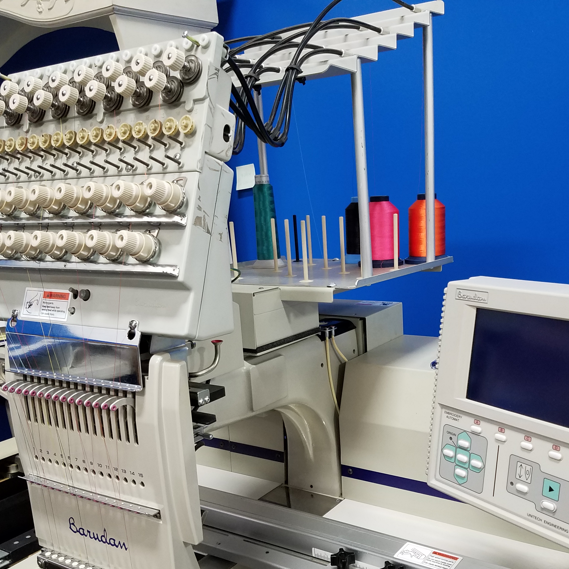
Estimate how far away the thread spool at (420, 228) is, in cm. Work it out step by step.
Endpoints: (423, 193), (421, 262)
Physical size ~ 12.1 cm
Size in pixels = sqrt((423 - 421)**2 + (262 - 193)**2) = 69 px
Focal length ~ 680 px
Distance = focal length * physical size / size in pixels = 680 * 12.1 / 69 = 119.2 cm
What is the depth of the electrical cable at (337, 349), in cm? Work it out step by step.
Endpoints: (330, 330), (345, 362)
Physical size ~ 5.3 cm
Size in pixels = sqrt((345 - 330)**2 + (362 - 330)**2) = 35 px
Distance = focal length * physical size / size in pixels = 680 * 5.3 / 35 = 103.0 cm
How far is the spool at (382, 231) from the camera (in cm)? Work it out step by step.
Endpoints: (384, 195), (384, 267)
Physical size ~ 12.3 cm
Size in pixels = 267 - 195 = 72 px
Distance = focal length * physical size / size in pixels = 680 * 12.3 / 72 = 116.2 cm
